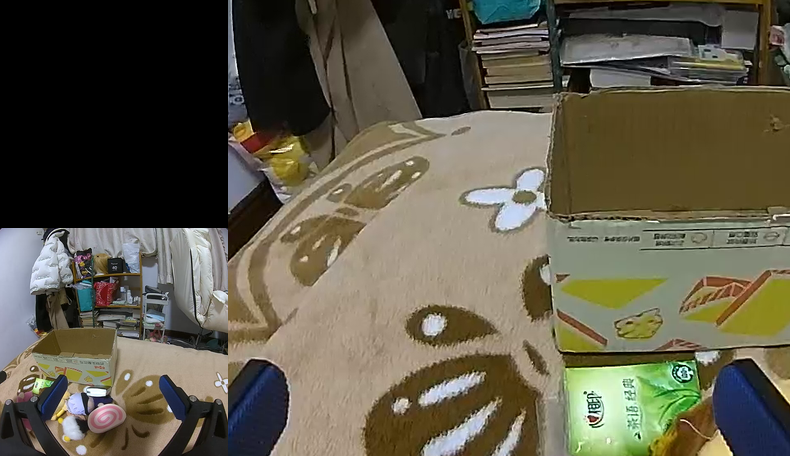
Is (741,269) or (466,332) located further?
(466,332)

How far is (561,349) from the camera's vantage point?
1.022 ft

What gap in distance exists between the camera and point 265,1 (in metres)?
0.912

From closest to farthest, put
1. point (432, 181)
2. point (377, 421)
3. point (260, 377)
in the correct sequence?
point (260, 377), point (377, 421), point (432, 181)

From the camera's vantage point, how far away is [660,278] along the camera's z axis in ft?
0.846

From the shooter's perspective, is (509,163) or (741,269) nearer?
(741,269)

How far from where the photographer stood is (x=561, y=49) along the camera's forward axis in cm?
113.3

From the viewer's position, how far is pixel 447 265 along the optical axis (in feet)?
1.284

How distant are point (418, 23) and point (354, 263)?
95.0 centimetres

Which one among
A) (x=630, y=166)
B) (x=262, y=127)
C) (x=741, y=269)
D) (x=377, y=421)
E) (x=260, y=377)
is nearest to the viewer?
(x=260, y=377)

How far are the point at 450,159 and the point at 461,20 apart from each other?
74.8 cm

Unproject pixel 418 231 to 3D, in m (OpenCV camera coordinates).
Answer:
(-0.078, 0.003, 0.431)

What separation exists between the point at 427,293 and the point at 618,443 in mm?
188

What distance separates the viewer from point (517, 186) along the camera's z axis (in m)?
0.466

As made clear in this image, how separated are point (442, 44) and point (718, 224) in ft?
3.625

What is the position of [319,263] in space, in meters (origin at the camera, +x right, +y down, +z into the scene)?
(-0.174, 0.033, 0.445)

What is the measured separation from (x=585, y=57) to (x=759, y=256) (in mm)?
966

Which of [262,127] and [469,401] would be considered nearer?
[469,401]

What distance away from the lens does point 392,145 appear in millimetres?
610

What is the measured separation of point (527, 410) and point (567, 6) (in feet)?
3.309

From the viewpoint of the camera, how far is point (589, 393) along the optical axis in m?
0.248

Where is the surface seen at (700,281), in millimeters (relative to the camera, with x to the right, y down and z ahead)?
(102, 28, 257)

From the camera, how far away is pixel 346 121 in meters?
1.183
